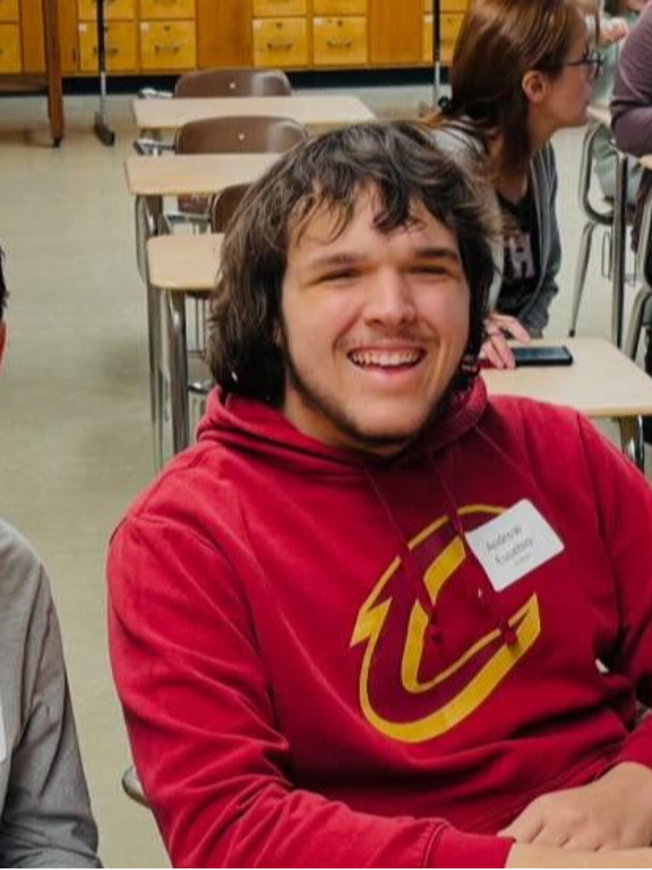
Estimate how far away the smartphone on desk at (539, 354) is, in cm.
354.3
